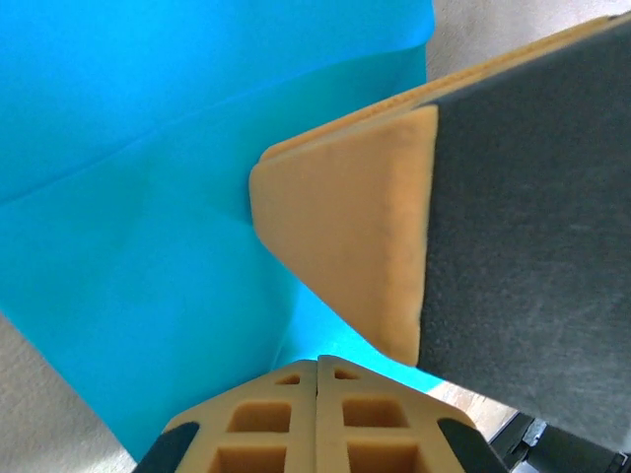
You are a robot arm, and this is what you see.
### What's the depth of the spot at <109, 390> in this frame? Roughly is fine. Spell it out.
seventy-two millimetres

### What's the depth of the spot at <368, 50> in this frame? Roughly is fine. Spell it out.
eighty-one millimetres

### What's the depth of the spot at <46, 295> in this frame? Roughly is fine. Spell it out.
fifty-nine millimetres

